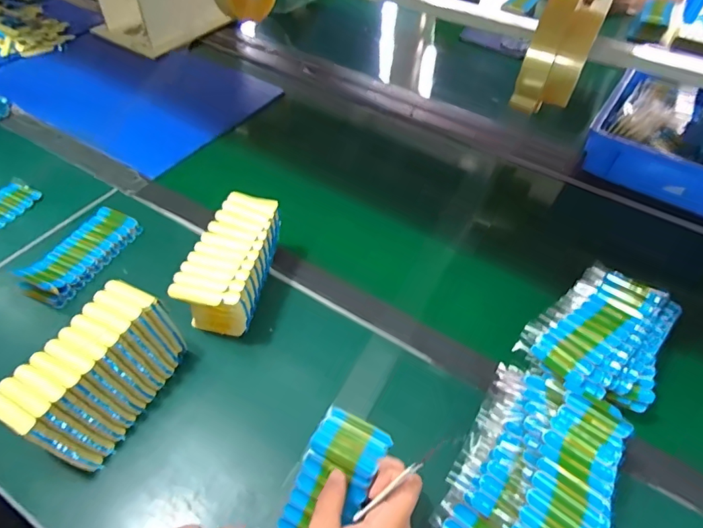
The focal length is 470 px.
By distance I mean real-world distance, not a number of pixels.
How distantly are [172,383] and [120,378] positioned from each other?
2.71 inches

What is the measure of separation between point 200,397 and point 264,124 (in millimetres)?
680

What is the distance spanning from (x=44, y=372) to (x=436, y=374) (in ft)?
1.292

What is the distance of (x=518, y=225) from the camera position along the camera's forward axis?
89.6 centimetres

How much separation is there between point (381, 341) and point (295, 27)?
1.755m

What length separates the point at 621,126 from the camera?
73.9 cm

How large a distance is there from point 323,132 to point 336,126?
0.032 m

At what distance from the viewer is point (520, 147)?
1182 mm

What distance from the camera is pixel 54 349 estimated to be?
1.484ft

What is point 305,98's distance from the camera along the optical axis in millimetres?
1014

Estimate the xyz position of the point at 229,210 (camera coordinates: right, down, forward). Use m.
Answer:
(-0.150, -0.065, 0.578)

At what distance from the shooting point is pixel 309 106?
1022 mm

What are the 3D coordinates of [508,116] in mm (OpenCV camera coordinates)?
(395, -371, 1180)

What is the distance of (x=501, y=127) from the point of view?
1.189 metres

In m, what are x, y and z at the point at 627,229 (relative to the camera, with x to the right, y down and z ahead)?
(0.469, -0.058, 0.787)

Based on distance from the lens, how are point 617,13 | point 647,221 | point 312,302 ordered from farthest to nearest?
point 617,13 → point 647,221 → point 312,302

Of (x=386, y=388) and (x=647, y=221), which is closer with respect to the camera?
(x=386, y=388)

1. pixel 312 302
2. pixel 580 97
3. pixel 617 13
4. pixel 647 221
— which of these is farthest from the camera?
pixel 617 13

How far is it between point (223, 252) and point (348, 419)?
0.797 feet

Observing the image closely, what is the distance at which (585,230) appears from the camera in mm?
826

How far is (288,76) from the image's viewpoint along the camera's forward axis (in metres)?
0.984

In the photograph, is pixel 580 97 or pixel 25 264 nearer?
pixel 25 264

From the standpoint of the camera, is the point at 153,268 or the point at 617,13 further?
the point at 617,13
